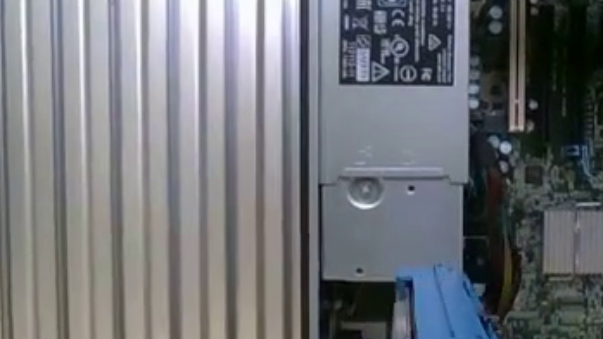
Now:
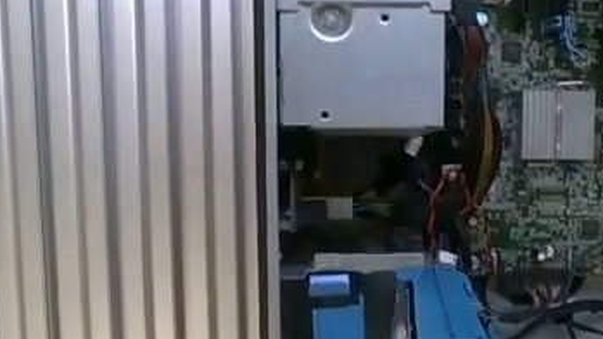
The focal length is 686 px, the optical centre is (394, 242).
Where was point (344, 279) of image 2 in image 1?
out of view
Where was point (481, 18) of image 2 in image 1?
[505, 147]
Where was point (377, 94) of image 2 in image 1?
[404, 252]
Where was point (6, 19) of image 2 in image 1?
[89, 147]
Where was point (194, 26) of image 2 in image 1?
[250, 152]
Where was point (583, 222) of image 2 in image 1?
[601, 329]
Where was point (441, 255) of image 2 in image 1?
out of view
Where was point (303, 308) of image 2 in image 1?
out of view
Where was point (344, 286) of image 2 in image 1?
out of view
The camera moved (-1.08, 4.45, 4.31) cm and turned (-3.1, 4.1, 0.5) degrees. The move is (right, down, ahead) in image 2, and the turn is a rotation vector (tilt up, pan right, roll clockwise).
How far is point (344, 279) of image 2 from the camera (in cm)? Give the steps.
In image 1: out of view, so can't triangulate
Estimated depth ≈ 27.5 cm
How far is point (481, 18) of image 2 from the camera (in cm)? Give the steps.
In image 1: (505, 147)
Lens distortion: small
Without the rotation = (505, 147) rotated by (3.1, -4.1, -0.5) degrees = (455, 109)
Shift in y = 109 - 18 = 91 px
Pixels from centre = 109 - 242 = -133 px
Depth = (focal length * move down - pixels from centre * move ahead) / shift = (686 * 4.45 - (-133) * 4.31) / 91 = (3052.7 - (-573.23)) / 91 = 3625.93 / 91 = 39.8 cm
